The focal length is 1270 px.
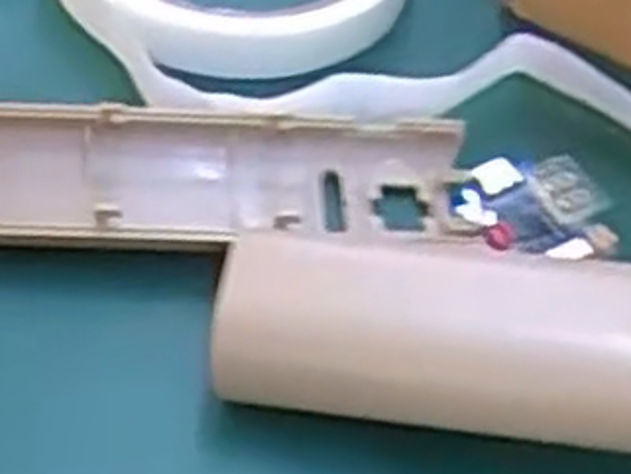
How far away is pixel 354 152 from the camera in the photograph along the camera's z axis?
10.78 inches

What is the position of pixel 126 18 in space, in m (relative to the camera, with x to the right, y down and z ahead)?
(-0.042, -0.048, 0.276)

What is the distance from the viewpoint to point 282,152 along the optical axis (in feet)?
0.89

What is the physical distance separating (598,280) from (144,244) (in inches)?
3.35

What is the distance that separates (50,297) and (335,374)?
65 mm

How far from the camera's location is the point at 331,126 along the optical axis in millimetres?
272

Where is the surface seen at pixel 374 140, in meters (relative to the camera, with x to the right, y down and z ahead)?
(0.012, -0.021, 0.275)

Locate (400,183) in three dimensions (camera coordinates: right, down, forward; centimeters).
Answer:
(1.8, -1.1, 27.5)

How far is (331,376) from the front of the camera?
226 millimetres

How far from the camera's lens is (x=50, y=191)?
0.27m

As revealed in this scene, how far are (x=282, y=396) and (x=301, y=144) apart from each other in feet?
0.20

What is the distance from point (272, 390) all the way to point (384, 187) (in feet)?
0.20

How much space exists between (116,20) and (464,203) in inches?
3.39

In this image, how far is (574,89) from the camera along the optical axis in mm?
286

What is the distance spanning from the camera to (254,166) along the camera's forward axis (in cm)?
26.9

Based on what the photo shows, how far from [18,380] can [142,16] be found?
83mm

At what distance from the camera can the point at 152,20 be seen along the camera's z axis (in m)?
0.28

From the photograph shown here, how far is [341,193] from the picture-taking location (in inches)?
10.76
